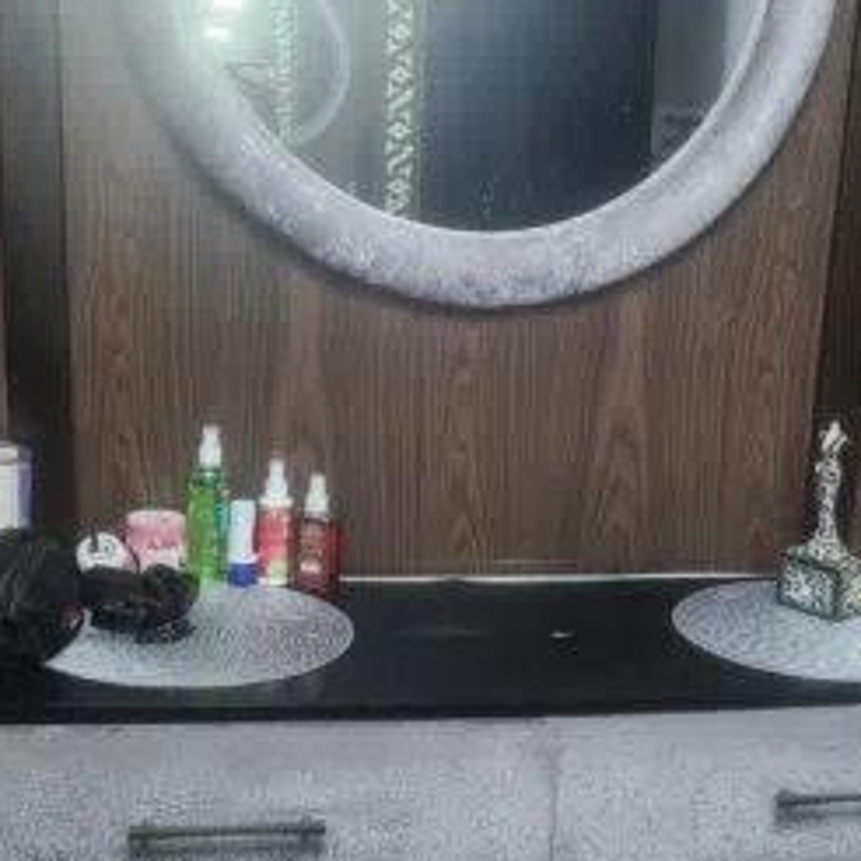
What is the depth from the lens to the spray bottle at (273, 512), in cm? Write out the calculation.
Opposite edges: (277, 454), (273, 586)
True size parallel to the image plane ≈ 18.0 cm
Size in the image = √((277 − 273)² + (586 − 454)²) = 132 px
Focal length ≈ 1550 px
Depth = focal length × true size / size in the image = 1550 × 18.0 / 132 = 211.4 cm
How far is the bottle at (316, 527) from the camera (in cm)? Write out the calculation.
Opposite edges: (316, 471), (316, 596)
True size parallel to the image plane ≈ 16.7 cm
Size in the image = 596 − 471 = 125 px
Depth = focal length × true size / size in the image = 1550 × 16.7 / 125 = 207.1 cm
